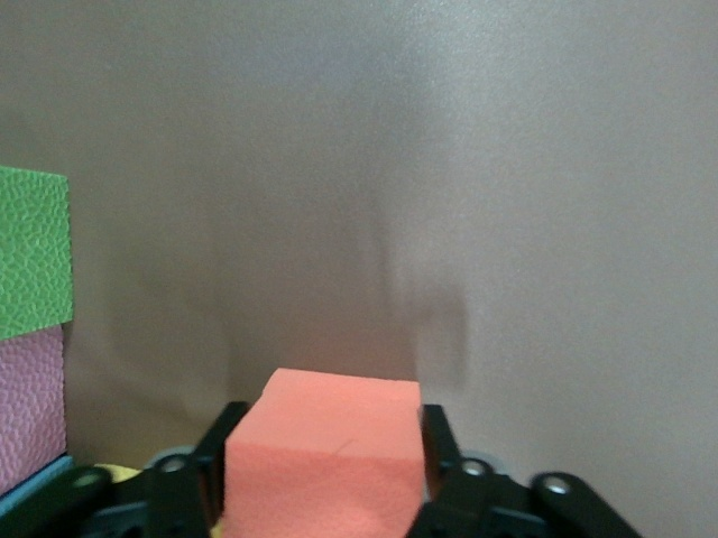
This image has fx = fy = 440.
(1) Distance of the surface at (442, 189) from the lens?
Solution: approximately 168 mm
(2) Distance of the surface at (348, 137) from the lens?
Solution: approximately 168 mm
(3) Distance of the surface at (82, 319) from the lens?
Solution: approximately 183 mm
